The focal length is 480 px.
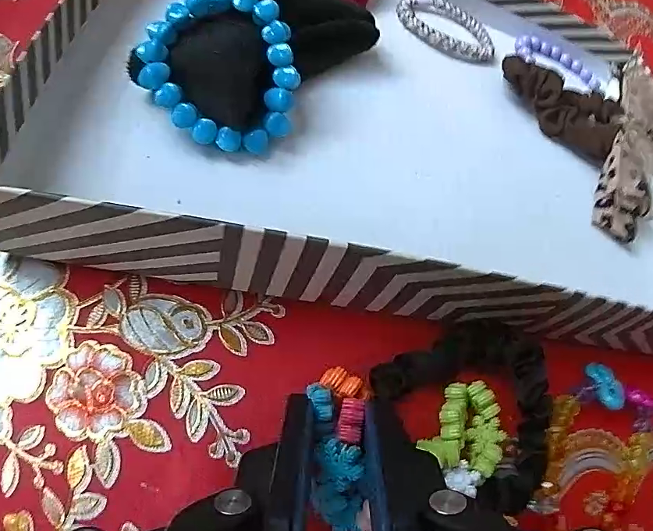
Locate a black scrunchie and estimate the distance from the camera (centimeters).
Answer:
[533,388], 14.3 centimeters

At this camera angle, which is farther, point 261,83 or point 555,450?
point 261,83

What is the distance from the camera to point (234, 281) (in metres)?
0.134

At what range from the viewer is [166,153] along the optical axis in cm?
16.3

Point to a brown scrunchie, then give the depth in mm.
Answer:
(562, 102), 223 mm

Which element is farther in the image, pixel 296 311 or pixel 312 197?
pixel 312 197

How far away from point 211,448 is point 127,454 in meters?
0.024

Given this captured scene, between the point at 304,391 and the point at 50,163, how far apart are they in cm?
11.5

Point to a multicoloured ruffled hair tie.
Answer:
(341,475)

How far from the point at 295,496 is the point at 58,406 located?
0.254 feet

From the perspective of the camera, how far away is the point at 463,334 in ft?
0.486

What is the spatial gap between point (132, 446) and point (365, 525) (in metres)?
0.067

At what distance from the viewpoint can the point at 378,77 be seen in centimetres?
21.6

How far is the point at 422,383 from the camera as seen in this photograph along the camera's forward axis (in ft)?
0.462

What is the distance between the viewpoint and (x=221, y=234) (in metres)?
0.114

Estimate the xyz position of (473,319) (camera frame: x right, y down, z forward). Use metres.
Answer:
(0.047, 0.017, 0.150)

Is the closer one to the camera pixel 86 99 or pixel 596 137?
pixel 86 99

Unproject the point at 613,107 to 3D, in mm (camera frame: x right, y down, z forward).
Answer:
(163, -94, 231)

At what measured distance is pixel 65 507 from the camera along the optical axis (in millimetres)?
103

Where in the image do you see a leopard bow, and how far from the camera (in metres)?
(629, 176), 0.201 metres

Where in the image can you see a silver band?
(446,29)

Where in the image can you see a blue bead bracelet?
[216,69]

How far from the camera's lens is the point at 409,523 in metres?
0.074
